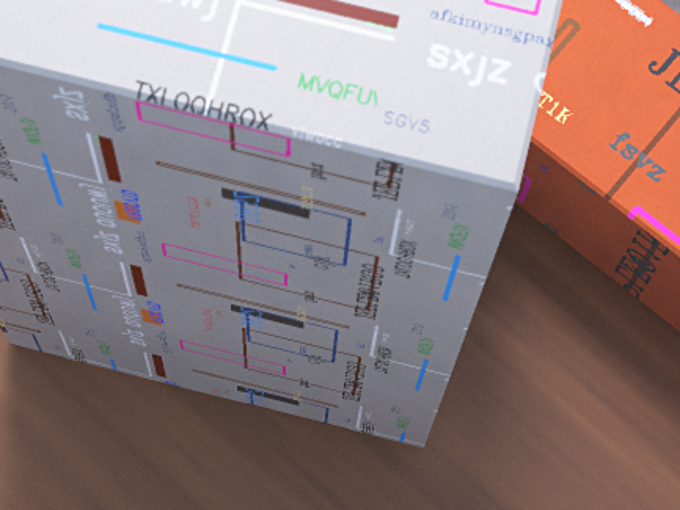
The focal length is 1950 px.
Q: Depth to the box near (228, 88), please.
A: Around 10.0 inches.
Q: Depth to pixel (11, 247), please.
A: Around 13.4 inches.
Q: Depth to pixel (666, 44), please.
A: Around 15.8 inches.
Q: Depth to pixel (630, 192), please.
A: Around 15.5 inches.
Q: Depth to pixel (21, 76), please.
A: Around 10.1 inches.
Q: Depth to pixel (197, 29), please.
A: Around 10.1 inches.
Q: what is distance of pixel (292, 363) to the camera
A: Around 14.6 inches.
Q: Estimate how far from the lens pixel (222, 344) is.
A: Around 14.6 inches.
